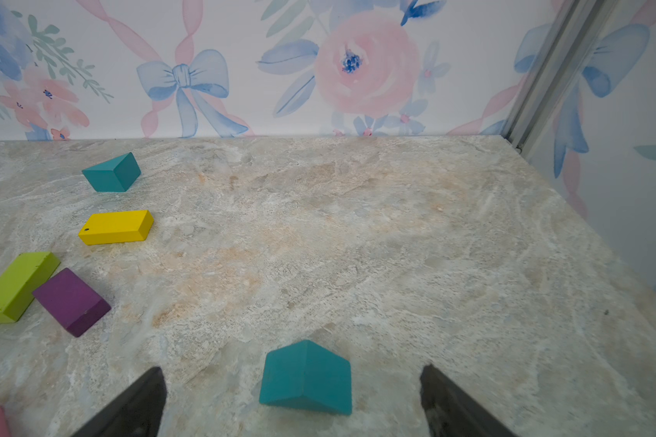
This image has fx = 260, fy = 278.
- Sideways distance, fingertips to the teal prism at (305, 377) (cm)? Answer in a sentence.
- It's 0.4 cm to the right.
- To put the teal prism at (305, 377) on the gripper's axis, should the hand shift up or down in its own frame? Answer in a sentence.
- It's down in the gripper's frame.
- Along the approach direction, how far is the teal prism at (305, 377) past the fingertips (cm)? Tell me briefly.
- 3.4 cm in the pointing direction.
